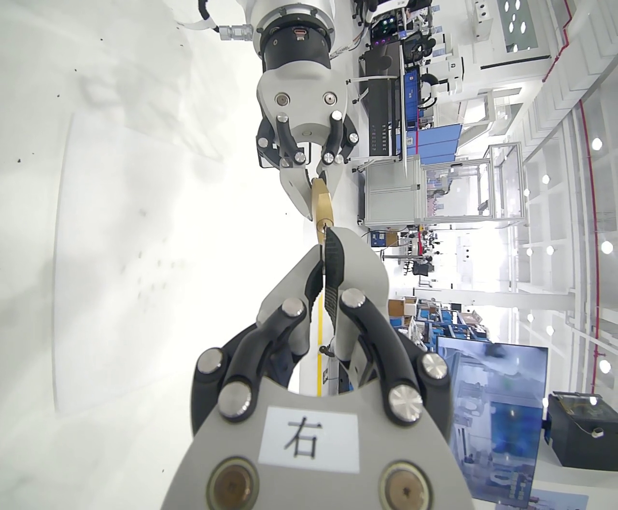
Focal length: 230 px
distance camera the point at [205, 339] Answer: Roughly 1 ft.
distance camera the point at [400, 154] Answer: Roughly 9 ft.
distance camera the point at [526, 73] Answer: Roughly 16 ft.
